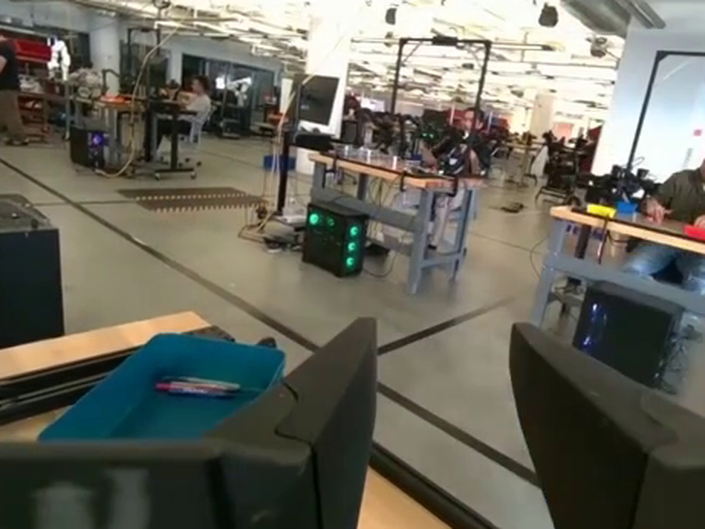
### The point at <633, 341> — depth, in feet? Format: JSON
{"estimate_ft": 8.5}

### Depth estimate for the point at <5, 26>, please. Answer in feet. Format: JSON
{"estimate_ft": 16.8}

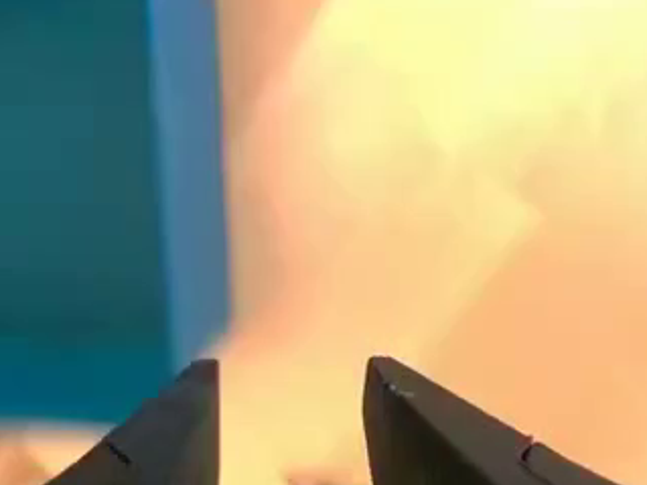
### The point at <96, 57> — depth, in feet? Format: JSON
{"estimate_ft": 0.8}

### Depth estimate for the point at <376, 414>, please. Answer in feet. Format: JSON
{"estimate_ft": 0.3}

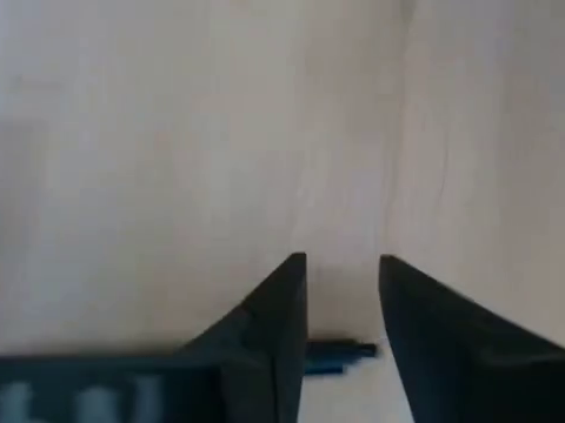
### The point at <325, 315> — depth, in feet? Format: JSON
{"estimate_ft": 0.5}

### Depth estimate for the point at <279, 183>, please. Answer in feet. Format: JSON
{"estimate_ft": 0.5}

